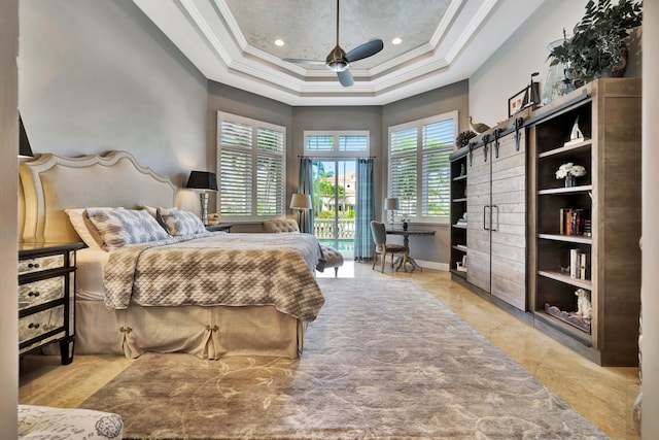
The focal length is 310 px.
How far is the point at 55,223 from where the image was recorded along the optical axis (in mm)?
2506

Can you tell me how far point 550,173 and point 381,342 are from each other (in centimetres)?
226

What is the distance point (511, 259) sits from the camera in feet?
10.8

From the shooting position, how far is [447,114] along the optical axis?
229 inches

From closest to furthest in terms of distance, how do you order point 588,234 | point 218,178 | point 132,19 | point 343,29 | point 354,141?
1. point 588,234
2. point 132,19
3. point 343,29
4. point 218,178
5. point 354,141

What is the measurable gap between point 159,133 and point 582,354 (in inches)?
198

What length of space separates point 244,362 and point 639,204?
3007 mm

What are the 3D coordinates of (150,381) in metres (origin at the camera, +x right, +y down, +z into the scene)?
(-1.11, 1.01, 1.95)

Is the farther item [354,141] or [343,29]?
[354,141]

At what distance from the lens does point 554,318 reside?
2770 mm

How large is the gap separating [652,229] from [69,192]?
11.6 feet

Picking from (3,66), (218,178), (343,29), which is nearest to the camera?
(3,66)

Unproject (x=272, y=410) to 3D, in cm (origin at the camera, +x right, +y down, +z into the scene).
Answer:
(-31, 102, 168)

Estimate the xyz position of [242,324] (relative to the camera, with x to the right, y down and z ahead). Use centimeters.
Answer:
(-64, 77, 231)

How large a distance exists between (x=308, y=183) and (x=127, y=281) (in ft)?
15.7

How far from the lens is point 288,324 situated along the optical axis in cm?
230

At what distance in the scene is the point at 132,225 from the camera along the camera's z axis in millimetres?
2676

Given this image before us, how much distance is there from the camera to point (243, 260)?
226 cm

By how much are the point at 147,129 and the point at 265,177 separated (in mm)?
2686

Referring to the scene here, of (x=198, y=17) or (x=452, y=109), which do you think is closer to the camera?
(x=198, y=17)

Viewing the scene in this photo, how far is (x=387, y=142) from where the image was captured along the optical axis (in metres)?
6.71

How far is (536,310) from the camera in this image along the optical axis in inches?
117

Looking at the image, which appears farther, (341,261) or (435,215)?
(435,215)
